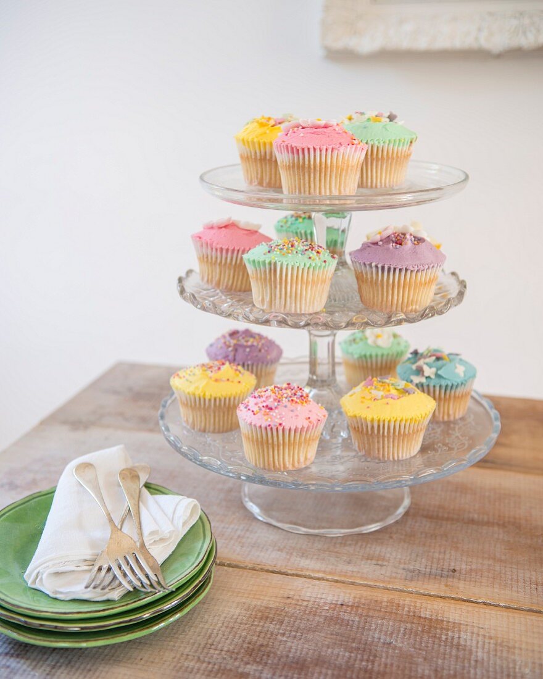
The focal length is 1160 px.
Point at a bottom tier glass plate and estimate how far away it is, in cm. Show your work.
Pixel: (340, 453)
Opposite edges: (167, 439), (487, 450)
Span in the image = sqrt((487 - 167)^2 + (450 - 439)^2) = 320 px
Actual span: about 29.2 cm
Depth = focal length * actual span / span in the image = 1160 * 29.2 / 320 = 105.8 cm
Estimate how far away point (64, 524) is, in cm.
93.4
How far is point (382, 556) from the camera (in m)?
0.974
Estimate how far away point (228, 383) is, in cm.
111.0
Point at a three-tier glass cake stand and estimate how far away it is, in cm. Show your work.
Pixel: (335, 464)
Opposite edges: (332, 198), (332, 535)
Span in the image = 535 - 198 = 337 px
Actual span: about 30.9 cm
Depth = focal length * actual span / span in the image = 1160 * 30.9 / 337 = 106.4 cm
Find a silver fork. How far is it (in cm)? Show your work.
Pixel: (116, 541)
Opposite edges: (82, 462), (137, 589)
Span in the image = sqrt((137 - 82)^2 + (589 - 462)^2) = 138 px
Actual span: about 10.7 cm
Depth = focal length * actual span / span in the image = 1160 * 10.7 / 138 = 89.9 cm
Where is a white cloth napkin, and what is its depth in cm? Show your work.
Pixel: (92, 528)
Opposite edges: (24, 574), (182, 495)
Span in the image = sqrt((182 - 24)^2 + (574 - 495)^2) = 177 px
Actual span: about 14.2 cm
Depth = focal length * actual span / span in the image = 1160 * 14.2 / 177 = 93.1 cm
